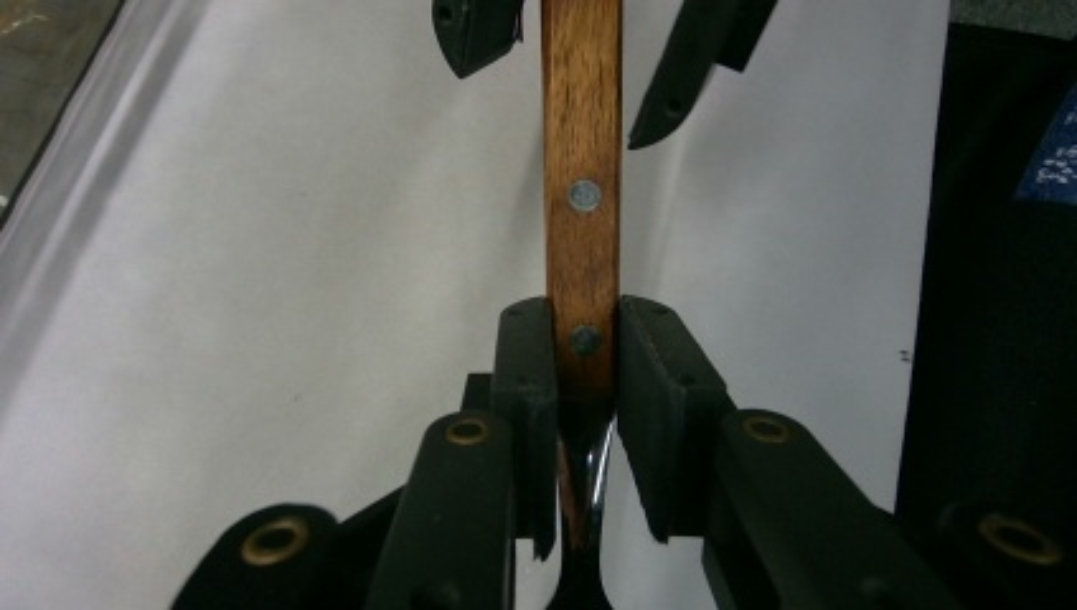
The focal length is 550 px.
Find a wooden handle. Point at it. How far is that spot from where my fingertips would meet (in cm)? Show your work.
Where the fingertips would meet: at (585, 342), depth ≈ 11.4 cm
Wooden handle: at (588, 151), depth ≈ 9.1 cm
Ahead = object depth - fingertip depth = 9.1 - 11.4 = -2.3 cm
Right of the fingertips ≈ -0.1 cm
Down from the fingertips ≈ -3.3 cm
Straight-line distance = sqrt(ahead^2 + right^2 + down^2) = sqrt((-2.3)^2 + (-0.1)^2 + (-3.3)^2) = 4.0 cm
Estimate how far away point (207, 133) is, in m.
0.159
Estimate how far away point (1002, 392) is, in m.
0.150
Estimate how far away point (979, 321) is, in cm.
15.7
